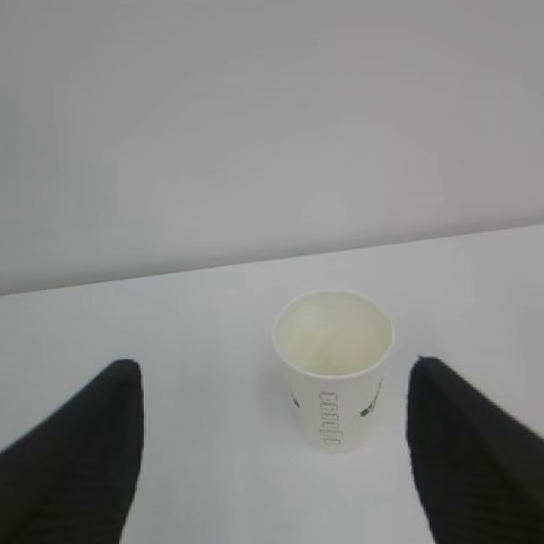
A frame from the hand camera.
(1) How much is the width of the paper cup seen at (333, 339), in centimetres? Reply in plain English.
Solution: The breadth of the paper cup seen at (333, 339) is about 7.5 centimetres.
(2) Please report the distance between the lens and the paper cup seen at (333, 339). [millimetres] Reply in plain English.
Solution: The depth of the paper cup seen at (333, 339) is 453 millimetres.
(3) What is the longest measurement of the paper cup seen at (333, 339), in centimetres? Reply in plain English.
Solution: At its longest, the paper cup seen at (333, 339) measures roughly 12.3 centimetres.
